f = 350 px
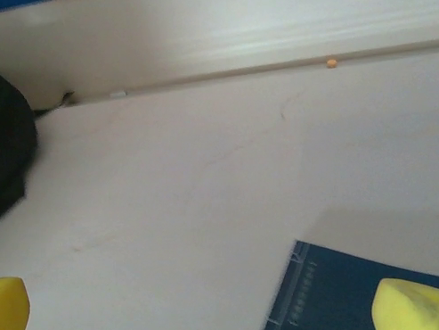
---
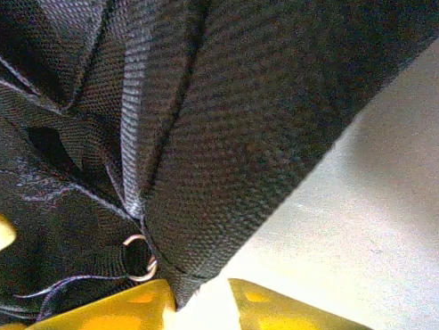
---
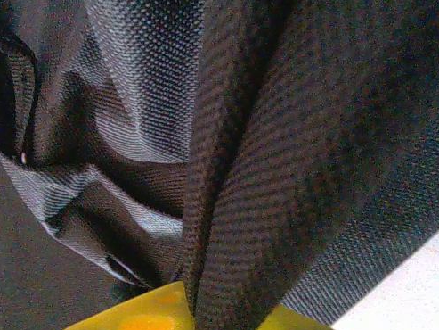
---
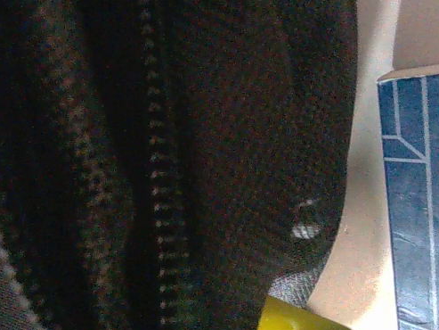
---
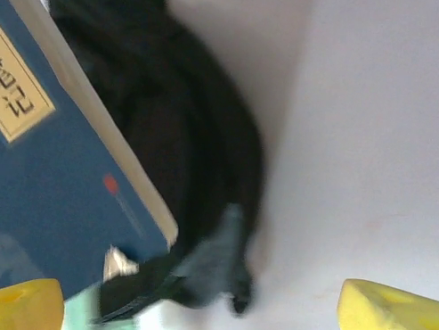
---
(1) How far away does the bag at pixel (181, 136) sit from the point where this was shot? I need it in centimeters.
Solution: 27.0 centimetres
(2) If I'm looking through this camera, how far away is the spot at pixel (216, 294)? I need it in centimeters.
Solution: 34.2 centimetres
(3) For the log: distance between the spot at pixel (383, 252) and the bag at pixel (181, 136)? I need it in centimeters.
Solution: 15.8 centimetres
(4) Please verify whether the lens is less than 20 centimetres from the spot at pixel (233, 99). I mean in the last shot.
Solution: nope
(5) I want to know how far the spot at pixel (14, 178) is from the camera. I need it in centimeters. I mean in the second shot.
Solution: 11.8 centimetres
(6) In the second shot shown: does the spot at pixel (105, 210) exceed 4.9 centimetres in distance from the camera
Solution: yep
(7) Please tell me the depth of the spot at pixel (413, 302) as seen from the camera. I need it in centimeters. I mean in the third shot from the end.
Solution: 12.7 centimetres
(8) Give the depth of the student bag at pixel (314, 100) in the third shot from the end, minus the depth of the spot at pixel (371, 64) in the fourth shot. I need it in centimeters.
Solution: -3.8 centimetres
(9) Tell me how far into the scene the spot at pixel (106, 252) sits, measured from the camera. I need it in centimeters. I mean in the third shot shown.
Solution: 17.6 centimetres
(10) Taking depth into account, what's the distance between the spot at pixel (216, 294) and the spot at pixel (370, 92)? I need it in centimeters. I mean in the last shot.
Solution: 23.1 centimetres
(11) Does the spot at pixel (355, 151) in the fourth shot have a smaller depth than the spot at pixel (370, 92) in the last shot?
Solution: yep
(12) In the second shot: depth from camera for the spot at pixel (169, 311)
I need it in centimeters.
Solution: 8.2 centimetres
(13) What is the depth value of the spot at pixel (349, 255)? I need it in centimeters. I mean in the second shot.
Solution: 8.2 centimetres
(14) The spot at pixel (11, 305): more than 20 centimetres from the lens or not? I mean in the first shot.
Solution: nope
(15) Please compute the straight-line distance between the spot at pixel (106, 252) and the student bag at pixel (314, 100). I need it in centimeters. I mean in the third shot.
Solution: 15.5 centimetres
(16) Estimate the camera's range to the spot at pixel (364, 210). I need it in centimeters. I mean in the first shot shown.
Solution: 29.7 centimetres
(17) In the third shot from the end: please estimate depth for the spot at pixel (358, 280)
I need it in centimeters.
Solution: 11.2 centimetres
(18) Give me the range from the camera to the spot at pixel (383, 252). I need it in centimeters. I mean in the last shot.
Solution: 21.7 centimetres
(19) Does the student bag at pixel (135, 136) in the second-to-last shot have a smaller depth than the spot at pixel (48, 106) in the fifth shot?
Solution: yep
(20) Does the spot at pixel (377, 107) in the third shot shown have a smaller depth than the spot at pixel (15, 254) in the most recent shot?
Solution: yep
